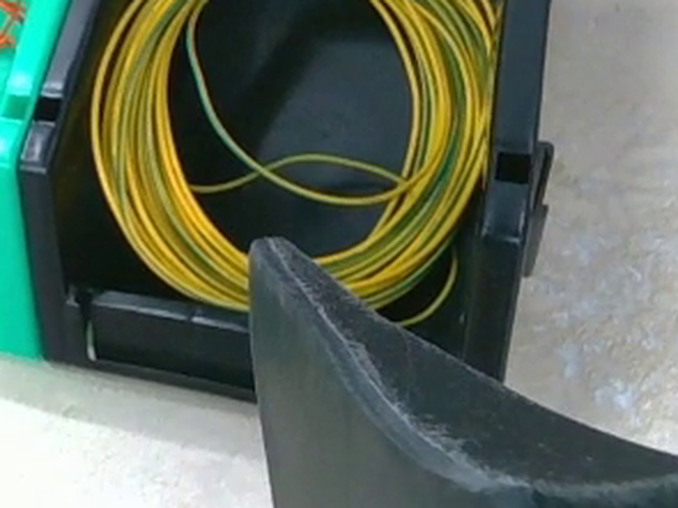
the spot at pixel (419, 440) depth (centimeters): 8.0
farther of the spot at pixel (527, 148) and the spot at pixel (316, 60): spot at pixel (316, 60)
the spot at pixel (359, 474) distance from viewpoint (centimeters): 9.0
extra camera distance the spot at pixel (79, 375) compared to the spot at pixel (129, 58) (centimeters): 4.5
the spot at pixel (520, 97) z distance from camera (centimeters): 23.2
